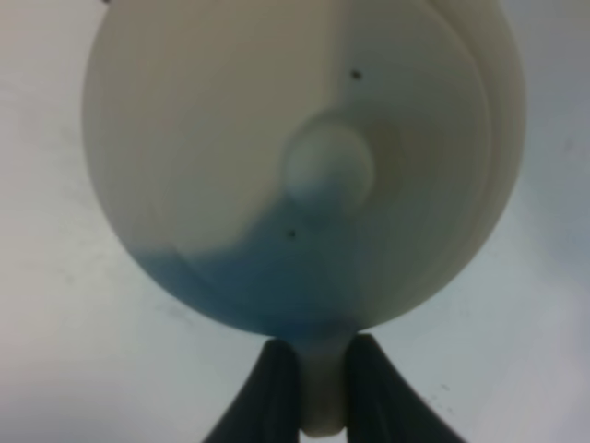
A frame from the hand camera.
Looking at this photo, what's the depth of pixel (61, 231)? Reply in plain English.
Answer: The distance from the camera to pixel (61, 231) is 0.223 m.
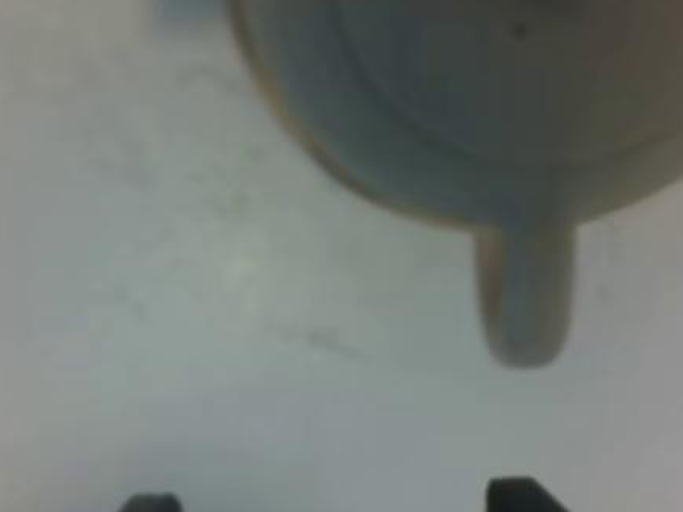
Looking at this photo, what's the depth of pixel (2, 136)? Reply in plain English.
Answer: The distance from the camera to pixel (2, 136) is 0.207 m.
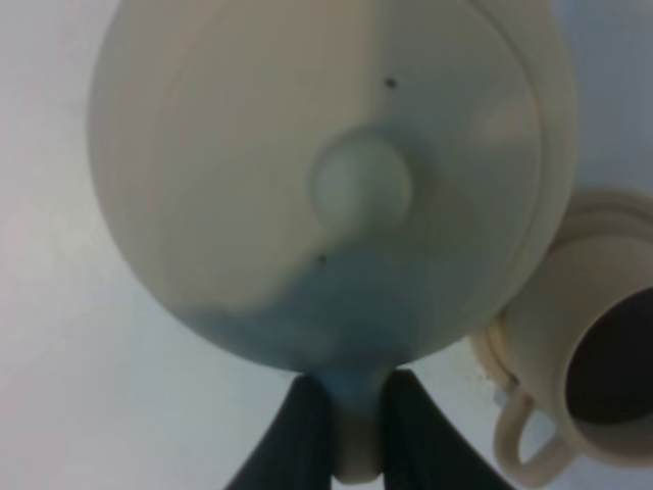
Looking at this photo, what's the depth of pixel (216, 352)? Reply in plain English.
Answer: The distance from the camera to pixel (216, 352) is 0.201 m.
